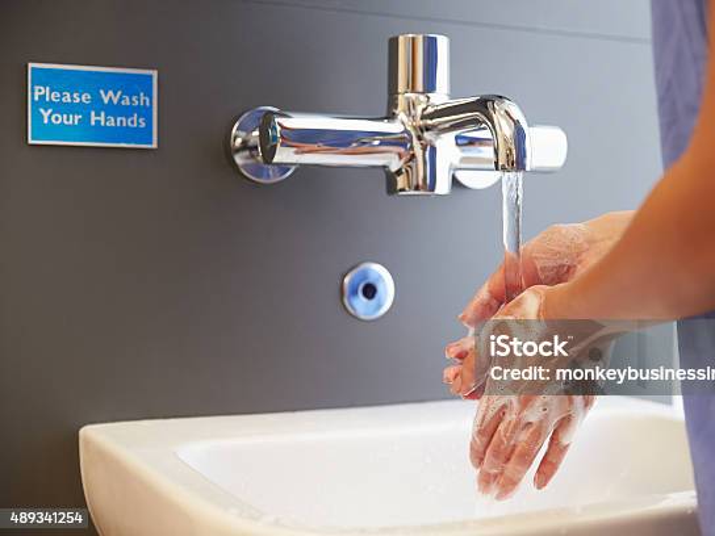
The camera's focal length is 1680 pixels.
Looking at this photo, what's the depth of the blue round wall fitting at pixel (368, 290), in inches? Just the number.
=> 64.1
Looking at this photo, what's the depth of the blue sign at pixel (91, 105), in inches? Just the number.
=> 58.9
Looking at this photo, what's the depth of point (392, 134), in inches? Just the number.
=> 59.0
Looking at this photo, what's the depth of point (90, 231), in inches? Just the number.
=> 59.0
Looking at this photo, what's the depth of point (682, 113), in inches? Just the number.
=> 42.6
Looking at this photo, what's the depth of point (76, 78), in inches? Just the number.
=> 58.6
